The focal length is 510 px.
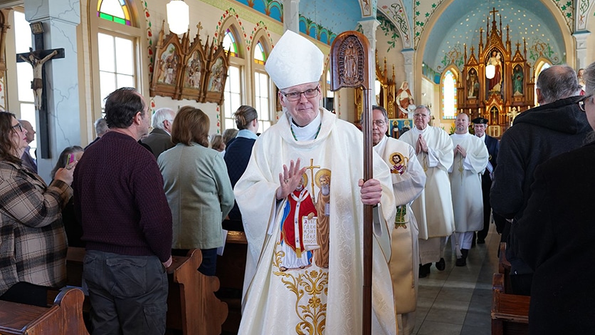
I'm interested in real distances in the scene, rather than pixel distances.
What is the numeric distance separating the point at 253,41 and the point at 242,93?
1.26 m

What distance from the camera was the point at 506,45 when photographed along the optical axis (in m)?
18.0

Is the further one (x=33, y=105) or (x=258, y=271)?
(x=33, y=105)

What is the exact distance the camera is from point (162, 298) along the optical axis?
2.55m

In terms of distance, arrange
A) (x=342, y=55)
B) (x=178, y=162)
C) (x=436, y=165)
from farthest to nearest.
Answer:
1. (x=436, y=165)
2. (x=178, y=162)
3. (x=342, y=55)

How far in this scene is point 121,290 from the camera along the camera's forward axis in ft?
7.92

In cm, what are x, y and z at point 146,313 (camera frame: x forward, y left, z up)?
(248, 73, -71)

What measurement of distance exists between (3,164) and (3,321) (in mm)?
849

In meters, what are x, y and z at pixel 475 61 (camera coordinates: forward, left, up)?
(18.06, -6.26, 3.73)

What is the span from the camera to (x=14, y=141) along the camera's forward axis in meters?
2.54

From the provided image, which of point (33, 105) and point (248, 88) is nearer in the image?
point (33, 105)

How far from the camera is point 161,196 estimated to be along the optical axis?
8.03 ft

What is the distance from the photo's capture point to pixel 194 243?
11.6ft

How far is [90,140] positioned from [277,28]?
249 inches

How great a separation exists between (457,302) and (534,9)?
15.2 m

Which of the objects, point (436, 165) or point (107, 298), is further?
point (436, 165)

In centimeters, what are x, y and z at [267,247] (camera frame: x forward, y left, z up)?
(247, 15, -39)

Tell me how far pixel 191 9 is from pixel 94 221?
8001 mm

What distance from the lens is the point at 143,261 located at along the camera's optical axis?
2448mm

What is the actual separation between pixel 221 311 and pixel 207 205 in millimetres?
725

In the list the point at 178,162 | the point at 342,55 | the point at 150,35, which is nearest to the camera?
the point at 342,55

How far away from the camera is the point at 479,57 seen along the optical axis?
58.5 feet

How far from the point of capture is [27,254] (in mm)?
2544
